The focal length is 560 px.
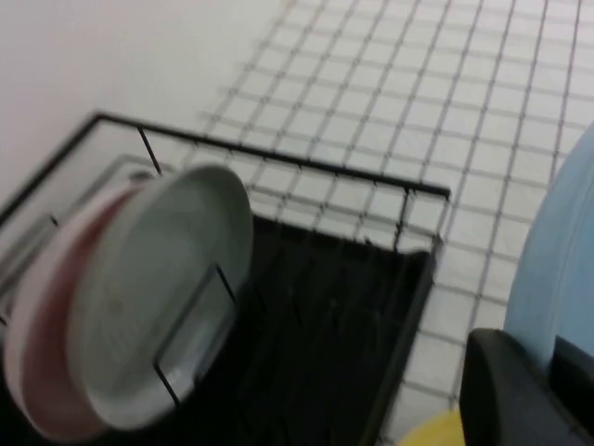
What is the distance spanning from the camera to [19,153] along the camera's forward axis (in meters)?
0.391

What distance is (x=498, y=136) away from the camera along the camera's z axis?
1.830 ft

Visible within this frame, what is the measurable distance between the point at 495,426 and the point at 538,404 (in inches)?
0.40

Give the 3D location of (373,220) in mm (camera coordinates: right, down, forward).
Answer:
(66, -7, 502)

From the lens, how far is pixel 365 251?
1.562 feet

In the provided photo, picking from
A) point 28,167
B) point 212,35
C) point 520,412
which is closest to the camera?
point 520,412

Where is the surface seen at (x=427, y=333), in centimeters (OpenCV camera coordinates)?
(9.7, 7.9, 42.7)

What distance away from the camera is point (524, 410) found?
0.083m

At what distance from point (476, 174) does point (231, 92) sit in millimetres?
280

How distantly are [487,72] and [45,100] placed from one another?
449mm

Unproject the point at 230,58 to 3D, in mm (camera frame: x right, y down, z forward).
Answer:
(-76, -189, 629)

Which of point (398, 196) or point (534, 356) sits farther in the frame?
point (398, 196)

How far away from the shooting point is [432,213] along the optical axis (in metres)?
0.506

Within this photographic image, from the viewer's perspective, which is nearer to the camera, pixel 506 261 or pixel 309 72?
pixel 506 261

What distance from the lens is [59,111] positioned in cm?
41.5

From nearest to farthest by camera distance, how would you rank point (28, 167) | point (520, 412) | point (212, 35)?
1. point (520, 412)
2. point (28, 167)
3. point (212, 35)

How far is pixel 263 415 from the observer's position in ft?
1.285

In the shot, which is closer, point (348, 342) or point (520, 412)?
point (520, 412)

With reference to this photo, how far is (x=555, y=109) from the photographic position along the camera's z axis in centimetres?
57.3

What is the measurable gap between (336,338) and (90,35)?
29.1cm

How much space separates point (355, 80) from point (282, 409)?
384 mm

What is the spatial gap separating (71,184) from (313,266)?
0.204 metres

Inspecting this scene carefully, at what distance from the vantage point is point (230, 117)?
605 millimetres
